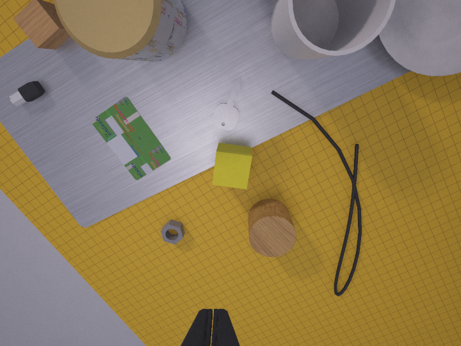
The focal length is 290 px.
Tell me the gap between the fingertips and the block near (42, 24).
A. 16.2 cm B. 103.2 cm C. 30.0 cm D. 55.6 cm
C
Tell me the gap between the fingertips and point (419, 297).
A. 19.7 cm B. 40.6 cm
B
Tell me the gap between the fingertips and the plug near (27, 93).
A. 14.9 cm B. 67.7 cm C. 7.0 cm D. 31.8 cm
D
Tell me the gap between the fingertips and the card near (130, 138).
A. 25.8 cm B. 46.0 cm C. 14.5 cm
A
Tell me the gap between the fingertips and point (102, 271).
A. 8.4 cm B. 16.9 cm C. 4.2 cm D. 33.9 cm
D
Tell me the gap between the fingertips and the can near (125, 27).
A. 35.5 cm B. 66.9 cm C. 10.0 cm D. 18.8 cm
D
